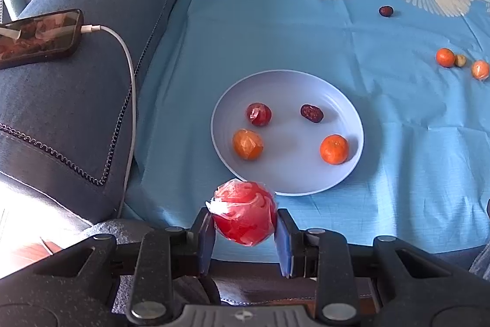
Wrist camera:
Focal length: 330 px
Were this image turned on its side clockwise, would the phone seen at column 51, row 35 be shown above or below the red fruit seen at column 245, row 211?
above
Reading this image like a line of English text, which would you reach first, the phone seen at column 51, row 35 or the red fruit seen at column 245, row 211?
the phone
Does the red fruit seen at column 245, row 211 miss out on being the less distant of it and the phone seen at column 51, row 35 from the lens?
no
